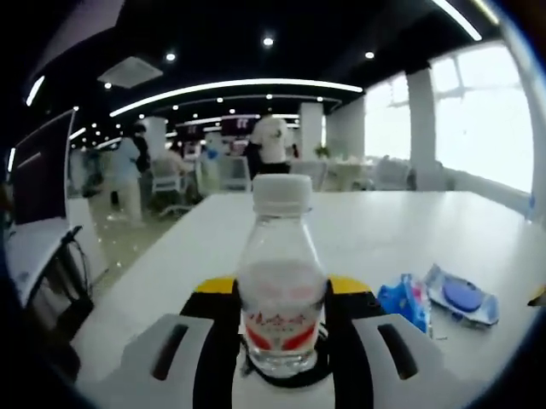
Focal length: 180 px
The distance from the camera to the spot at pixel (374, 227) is 52.7cm.
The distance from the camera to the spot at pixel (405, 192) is 98.6cm.
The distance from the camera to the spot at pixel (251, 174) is 242.3cm.
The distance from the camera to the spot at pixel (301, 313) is 8.5cm.
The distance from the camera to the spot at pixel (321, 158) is 346.3cm.
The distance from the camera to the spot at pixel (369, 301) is 6.8cm.
